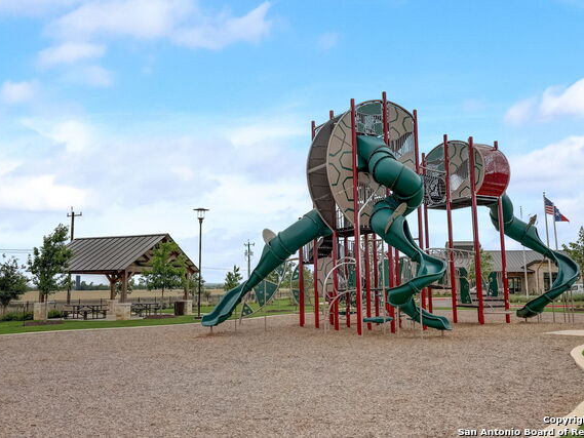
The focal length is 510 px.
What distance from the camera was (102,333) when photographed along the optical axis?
19.8 m

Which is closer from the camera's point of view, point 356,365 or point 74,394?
point 74,394

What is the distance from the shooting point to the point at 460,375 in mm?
9230

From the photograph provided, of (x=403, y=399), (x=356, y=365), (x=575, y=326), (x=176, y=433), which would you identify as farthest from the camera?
(x=575, y=326)

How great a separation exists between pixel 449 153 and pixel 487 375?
1407 cm

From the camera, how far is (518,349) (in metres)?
12.4

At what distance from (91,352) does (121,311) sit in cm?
1436

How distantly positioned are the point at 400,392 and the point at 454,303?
1288 centimetres

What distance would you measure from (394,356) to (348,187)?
678cm

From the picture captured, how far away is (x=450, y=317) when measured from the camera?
86.7 feet

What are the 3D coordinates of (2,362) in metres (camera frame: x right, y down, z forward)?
(-7.09, 3.52, 12.60)

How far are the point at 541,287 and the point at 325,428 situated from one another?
60.9m

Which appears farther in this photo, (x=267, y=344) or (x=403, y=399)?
(x=267, y=344)

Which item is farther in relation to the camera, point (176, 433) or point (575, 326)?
point (575, 326)

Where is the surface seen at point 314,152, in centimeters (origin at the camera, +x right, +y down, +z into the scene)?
(81, -239, 1829)

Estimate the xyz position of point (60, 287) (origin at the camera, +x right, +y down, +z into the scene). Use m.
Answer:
(-12.83, 3.80, 28.42)

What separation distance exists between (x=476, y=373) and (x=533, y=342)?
5369 mm

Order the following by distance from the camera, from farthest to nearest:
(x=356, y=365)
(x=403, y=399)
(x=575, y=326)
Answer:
(x=575, y=326)
(x=356, y=365)
(x=403, y=399)

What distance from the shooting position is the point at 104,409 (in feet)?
24.3

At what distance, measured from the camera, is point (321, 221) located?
18991 mm

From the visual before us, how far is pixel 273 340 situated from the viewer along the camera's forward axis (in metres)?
16.4

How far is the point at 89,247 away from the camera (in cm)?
3629

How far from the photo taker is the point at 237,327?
2176 centimetres
